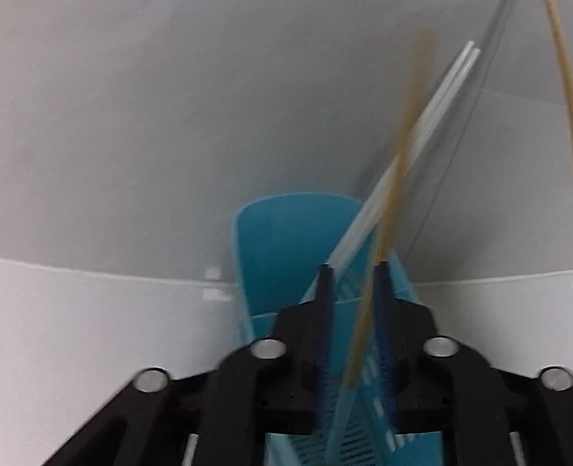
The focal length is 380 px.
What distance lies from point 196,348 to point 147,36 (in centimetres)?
21.1

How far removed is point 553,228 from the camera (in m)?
0.288

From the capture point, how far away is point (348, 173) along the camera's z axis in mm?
233

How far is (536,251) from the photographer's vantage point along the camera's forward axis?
12.31 inches

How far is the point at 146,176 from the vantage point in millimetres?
229

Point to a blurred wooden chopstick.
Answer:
[397,165]

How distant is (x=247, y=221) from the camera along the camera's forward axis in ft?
0.658

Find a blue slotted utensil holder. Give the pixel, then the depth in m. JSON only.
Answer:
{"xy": [293, 238], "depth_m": 0.219}

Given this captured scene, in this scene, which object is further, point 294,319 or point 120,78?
point 120,78

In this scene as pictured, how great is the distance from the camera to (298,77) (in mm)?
186

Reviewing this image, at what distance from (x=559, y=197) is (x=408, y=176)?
0.151 m

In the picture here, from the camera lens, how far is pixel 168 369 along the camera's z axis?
0.258m

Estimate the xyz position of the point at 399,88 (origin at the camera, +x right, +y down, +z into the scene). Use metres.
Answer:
(0.060, -0.078, 0.190)

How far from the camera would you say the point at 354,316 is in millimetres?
179

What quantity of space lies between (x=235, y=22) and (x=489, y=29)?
5.30 inches

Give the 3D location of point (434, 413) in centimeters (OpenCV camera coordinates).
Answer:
(2.7, 3.6, 6.5)

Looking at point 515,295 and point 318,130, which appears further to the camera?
point 515,295

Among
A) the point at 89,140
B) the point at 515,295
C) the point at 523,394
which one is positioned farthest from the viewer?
the point at 515,295

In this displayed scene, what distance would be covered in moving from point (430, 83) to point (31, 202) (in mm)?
285
